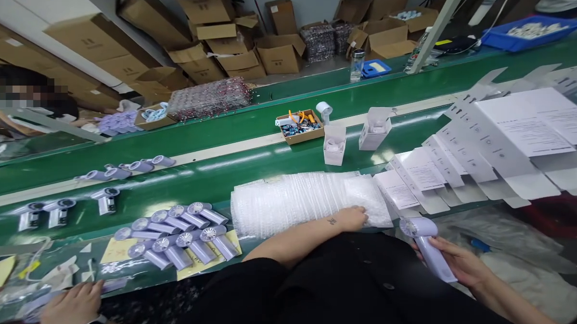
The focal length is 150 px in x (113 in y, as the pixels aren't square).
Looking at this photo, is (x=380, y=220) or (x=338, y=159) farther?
(x=338, y=159)

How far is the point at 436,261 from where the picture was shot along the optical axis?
27.5 centimetres

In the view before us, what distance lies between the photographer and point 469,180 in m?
0.344

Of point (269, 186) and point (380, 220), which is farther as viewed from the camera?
point (269, 186)

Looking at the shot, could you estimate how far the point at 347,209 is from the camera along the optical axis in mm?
421

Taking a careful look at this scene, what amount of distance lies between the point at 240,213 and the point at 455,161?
2.289ft

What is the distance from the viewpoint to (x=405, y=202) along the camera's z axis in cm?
43.4

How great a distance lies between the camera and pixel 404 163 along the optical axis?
43.2 cm

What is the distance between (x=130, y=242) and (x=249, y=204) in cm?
55.8

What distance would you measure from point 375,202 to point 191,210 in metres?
0.679

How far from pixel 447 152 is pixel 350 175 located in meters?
0.307

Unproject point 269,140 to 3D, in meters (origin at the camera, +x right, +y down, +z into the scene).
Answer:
(-0.088, -0.144, 0.792)

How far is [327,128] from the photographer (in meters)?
0.505

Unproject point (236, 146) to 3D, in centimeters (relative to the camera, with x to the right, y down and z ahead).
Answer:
(-26.6, -11.0, 85.2)

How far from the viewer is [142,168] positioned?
0.875m

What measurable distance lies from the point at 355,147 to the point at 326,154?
0.257 metres

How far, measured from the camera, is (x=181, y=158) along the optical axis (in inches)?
35.77

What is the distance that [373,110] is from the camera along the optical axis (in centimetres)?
48.0

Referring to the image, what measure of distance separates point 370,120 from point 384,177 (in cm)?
27.0

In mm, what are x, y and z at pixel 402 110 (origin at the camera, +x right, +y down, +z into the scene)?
(590, -356, 698)
